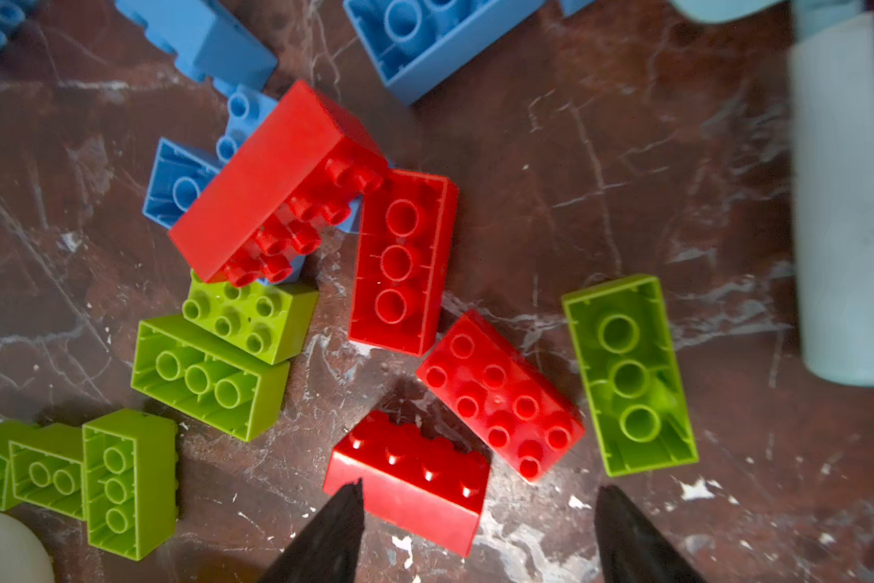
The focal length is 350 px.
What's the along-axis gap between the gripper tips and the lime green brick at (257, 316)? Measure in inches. 2.6
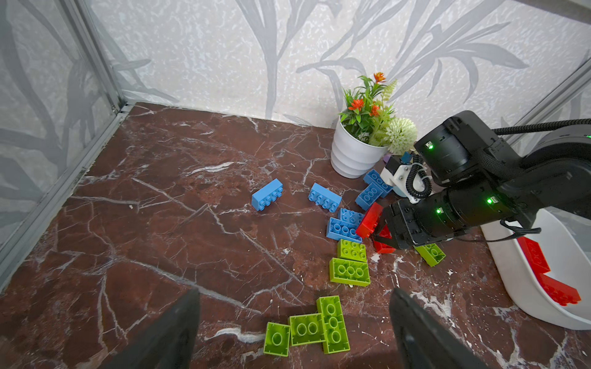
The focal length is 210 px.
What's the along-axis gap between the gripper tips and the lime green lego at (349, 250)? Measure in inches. 8.7
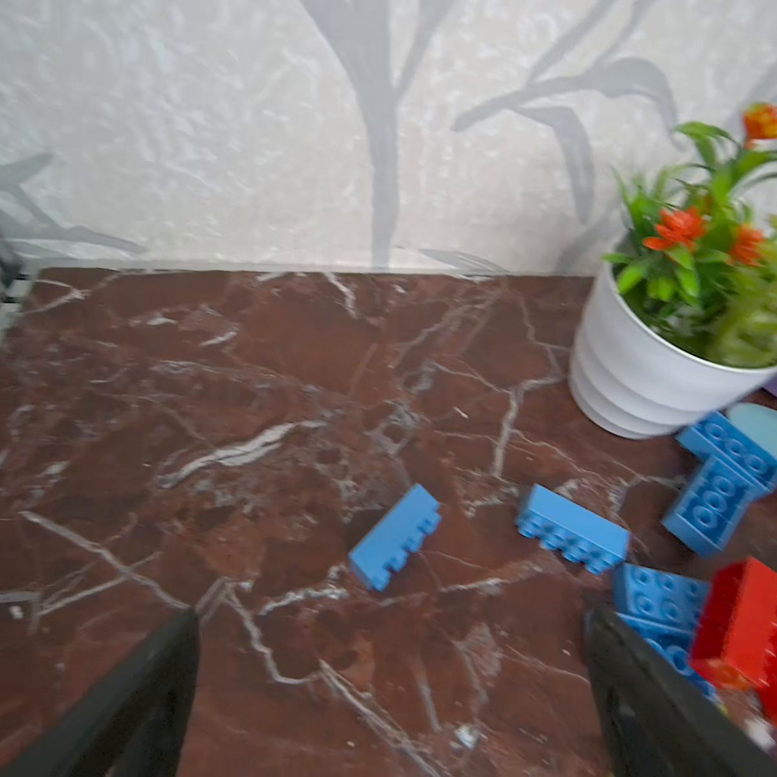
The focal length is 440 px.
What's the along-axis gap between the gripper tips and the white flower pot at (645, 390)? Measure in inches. 7.8
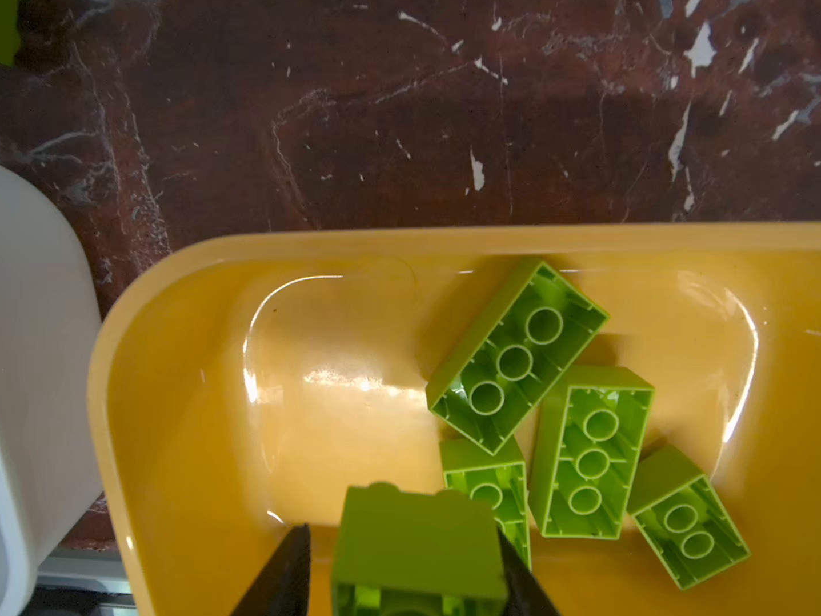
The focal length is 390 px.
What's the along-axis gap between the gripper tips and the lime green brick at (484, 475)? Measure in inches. 2.0
